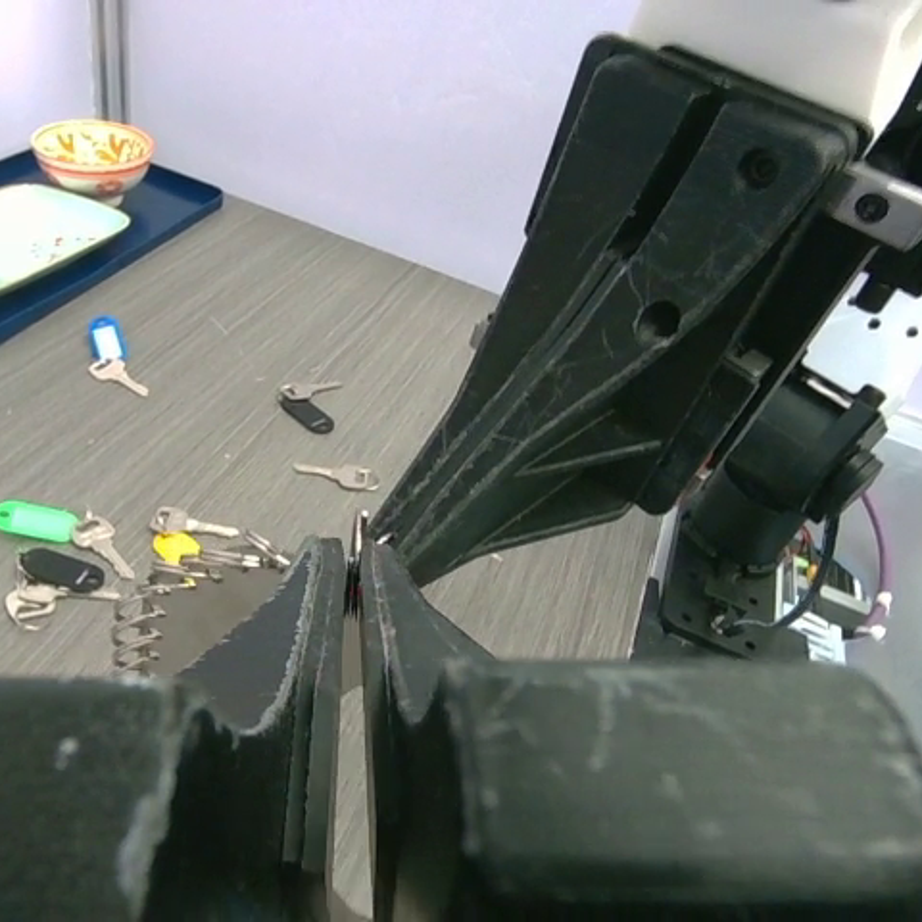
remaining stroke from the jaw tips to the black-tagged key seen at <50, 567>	14 cm
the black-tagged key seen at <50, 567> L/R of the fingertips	left
